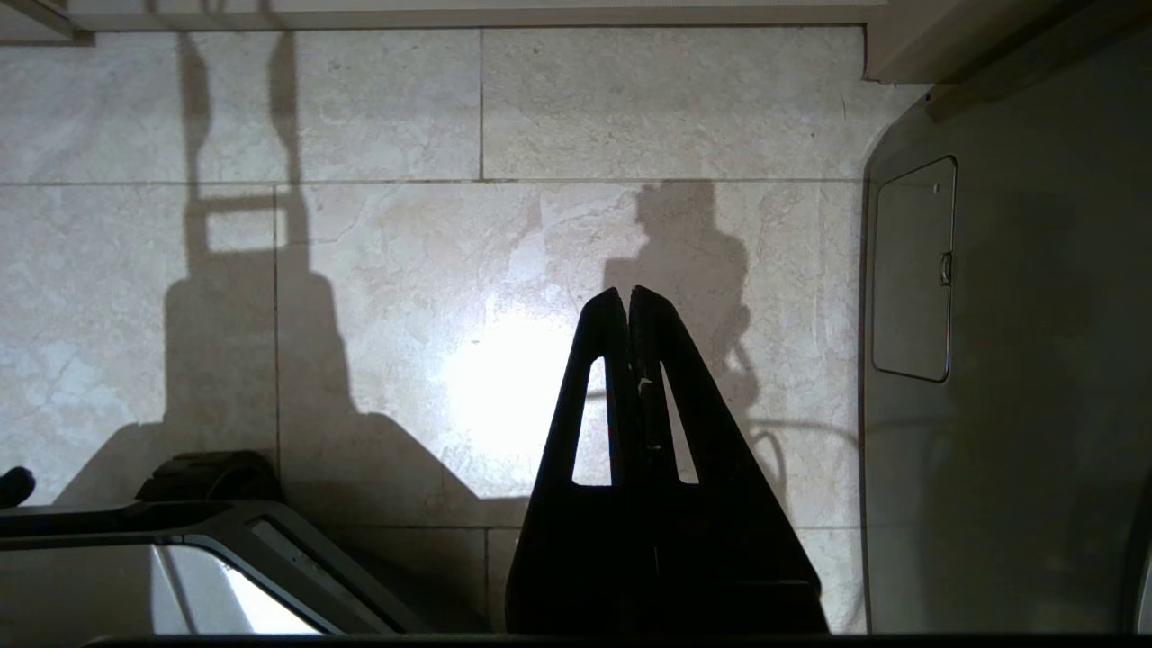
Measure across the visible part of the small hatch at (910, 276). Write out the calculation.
Real size ≈ 16.4 cm
Edge pixels: (907, 375), (915, 169)
Apparent size = √((915 - 907)² + (375 - 169)²) = 206 px
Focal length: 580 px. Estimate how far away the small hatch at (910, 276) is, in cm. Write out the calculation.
Depth = focal length · real size / apparent size = 580 · 16.4 / 206 = 46.2 cm
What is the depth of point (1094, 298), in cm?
29.6
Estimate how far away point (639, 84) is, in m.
0.547
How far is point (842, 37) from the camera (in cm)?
54.1
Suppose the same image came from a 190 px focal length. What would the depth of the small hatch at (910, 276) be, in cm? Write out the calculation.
Depth = focal length · real size / apparent size = 190 · 16.4 / 206 = 15.1 cm
